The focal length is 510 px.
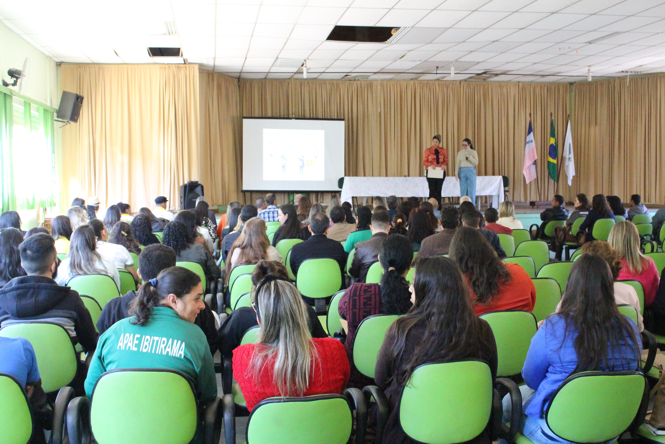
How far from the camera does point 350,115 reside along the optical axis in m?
13.3

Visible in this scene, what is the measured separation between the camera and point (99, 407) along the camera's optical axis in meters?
1.77

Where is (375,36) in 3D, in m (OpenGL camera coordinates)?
(0.75, 3.24, -8.91)

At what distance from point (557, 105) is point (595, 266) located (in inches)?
528

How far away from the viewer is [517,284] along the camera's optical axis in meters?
2.83

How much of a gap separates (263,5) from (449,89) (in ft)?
25.9

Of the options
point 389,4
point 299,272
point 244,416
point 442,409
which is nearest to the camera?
point 442,409

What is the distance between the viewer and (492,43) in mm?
9172

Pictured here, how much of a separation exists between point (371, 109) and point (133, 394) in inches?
482

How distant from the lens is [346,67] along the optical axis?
446 inches

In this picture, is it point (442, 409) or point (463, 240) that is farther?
point (463, 240)

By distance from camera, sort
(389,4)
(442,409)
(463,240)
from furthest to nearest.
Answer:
1. (389,4)
2. (463,240)
3. (442,409)

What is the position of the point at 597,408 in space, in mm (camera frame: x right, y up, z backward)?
(994, -698, -1910)

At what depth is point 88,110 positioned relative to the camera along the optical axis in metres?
10.1

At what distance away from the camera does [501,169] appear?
45.9 feet

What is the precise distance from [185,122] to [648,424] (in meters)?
9.85

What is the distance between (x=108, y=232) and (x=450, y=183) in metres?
8.19

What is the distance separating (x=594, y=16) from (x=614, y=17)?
331 millimetres

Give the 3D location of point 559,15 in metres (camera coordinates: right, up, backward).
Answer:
(3.33, 3.02, -7.46)

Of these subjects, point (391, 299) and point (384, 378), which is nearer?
point (384, 378)

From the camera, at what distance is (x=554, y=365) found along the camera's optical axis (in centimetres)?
206

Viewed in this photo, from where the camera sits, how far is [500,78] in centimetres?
1300

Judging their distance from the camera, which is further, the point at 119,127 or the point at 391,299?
the point at 119,127
